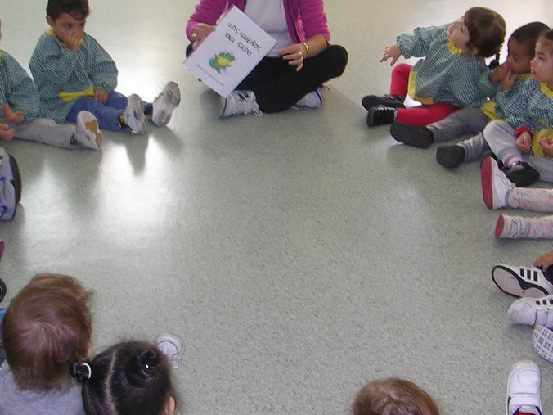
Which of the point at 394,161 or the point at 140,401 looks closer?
the point at 140,401

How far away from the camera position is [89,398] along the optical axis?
4.57 feet

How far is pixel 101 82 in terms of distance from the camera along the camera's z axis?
141 inches

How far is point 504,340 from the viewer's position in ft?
7.41

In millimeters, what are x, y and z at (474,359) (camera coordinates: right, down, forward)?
(542, 417, 2185)

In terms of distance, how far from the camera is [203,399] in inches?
80.4

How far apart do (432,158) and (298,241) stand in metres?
0.87

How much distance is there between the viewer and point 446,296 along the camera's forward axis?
245 cm

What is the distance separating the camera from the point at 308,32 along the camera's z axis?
3.75 m

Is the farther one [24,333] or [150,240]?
[150,240]

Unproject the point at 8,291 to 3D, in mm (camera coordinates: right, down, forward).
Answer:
(-814, 256, 2426)

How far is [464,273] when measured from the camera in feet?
8.41

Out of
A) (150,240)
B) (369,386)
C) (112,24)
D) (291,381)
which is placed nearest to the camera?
(369,386)

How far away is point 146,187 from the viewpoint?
3.06 meters

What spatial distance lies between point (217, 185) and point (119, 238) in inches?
20.2

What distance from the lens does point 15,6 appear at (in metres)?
5.12

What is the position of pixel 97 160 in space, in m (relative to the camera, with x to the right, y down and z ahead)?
(-0.73, -0.20, 3.27)

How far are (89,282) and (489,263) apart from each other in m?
1.29

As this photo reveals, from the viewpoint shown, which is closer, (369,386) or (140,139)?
(369,386)

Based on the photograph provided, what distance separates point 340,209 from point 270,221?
0.27 m

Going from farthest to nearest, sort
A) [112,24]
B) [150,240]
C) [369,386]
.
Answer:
[112,24]
[150,240]
[369,386]

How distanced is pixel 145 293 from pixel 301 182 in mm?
912

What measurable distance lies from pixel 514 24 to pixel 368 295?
319 centimetres
